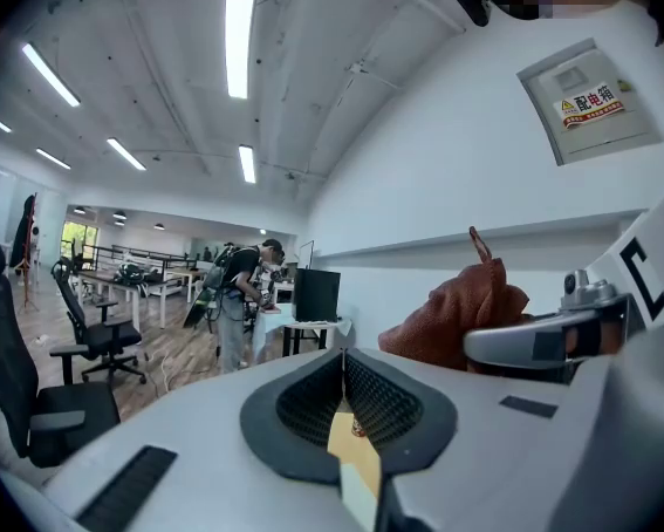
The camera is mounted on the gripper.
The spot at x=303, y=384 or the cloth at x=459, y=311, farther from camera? The cloth at x=459, y=311.
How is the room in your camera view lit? It is brightly lit, with long white light fixtures on the ceiling.
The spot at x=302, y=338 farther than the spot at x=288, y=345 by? 1.20 meters.
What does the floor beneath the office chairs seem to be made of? Wood or wood-look planks
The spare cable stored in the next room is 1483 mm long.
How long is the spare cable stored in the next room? The spare cable is 1483 mm long.
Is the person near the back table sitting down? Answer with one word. No
